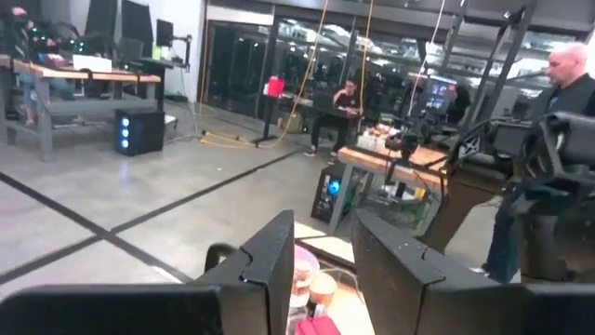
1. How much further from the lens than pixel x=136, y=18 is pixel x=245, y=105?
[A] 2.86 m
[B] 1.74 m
[B]
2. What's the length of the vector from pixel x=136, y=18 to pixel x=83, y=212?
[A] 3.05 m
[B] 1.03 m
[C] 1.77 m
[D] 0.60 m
[A]
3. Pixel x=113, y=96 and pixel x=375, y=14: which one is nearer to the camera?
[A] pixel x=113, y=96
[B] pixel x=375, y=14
[A]
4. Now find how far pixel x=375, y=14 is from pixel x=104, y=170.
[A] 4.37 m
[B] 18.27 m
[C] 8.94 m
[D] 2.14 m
[A]
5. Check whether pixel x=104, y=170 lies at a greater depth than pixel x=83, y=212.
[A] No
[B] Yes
[B]
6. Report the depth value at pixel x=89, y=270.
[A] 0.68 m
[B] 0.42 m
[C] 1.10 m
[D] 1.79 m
[D]
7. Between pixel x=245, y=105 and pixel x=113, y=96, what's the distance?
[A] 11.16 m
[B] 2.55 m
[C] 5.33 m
[B]
